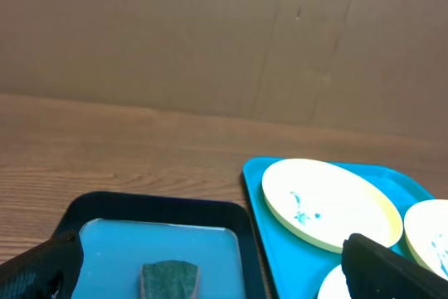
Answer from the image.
From the hand's current position, the tray @ (x=258, y=207) is to the right.
From the hand's current position, the dark green sponge @ (x=168, y=278) is to the left.
From the hand's current position, the back plate @ (x=328, y=203) is to the right.
In the gripper's forward direction, the gap from the tips to the back plate @ (x=328, y=203) measures 9.5 inches.
The forward distance from the fingertips along the tool axis to the dark green sponge @ (x=168, y=278) is 3.5 inches.
For the fingers to point right at the dark green sponge @ (x=168, y=278), the wrist-cam view says move down.
